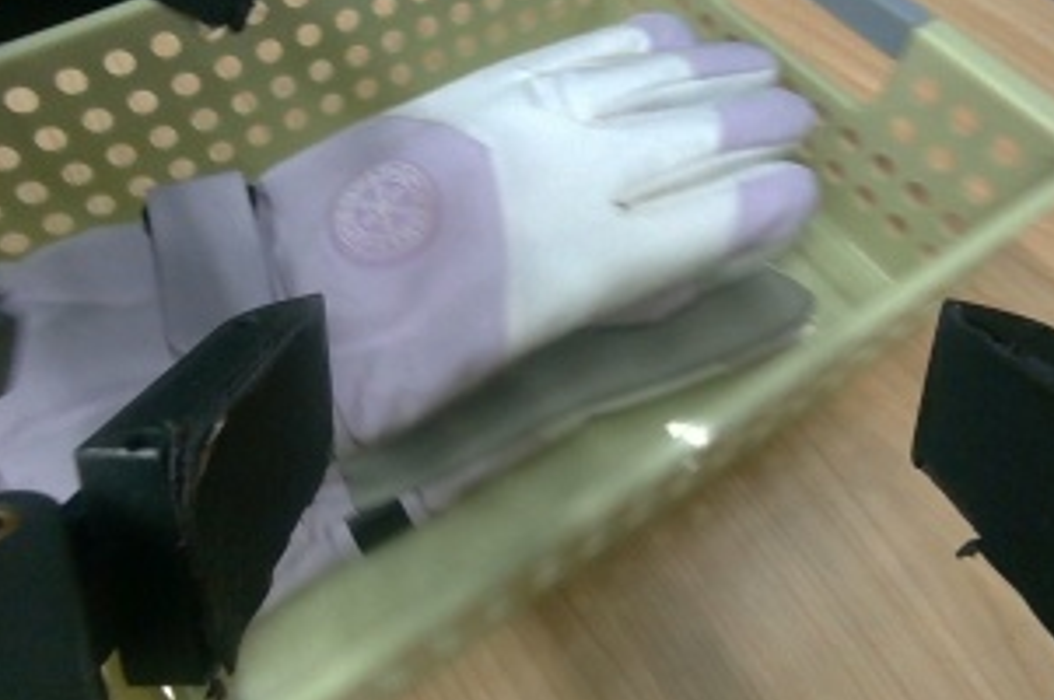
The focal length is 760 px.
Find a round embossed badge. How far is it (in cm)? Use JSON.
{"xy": [386, 204], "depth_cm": 20.1}
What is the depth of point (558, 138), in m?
0.211
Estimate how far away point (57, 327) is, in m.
0.224
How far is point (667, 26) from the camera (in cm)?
26.0
